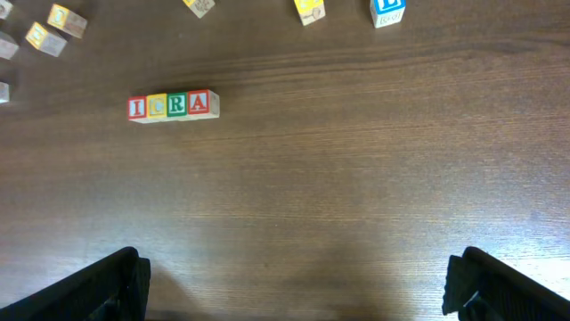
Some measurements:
sideways and vertical correction to aim the gripper at the cube @ (385, 18)?
(A) 11.6 centimetres left, then 8.2 centimetres down
(B) 11.6 centimetres left, then 8.2 centimetres up
(C) 11.6 centimetres right, then 8.2 centimetres up
(D) 11.6 centimetres right, then 8.2 centimetres down
-> (C) 11.6 centimetres right, then 8.2 centimetres up
The cube @ (385, 18): still ahead of the fingertips after they advance 20 centimetres in the direction they face?
(A) Yes
(B) No
-> (A) Yes
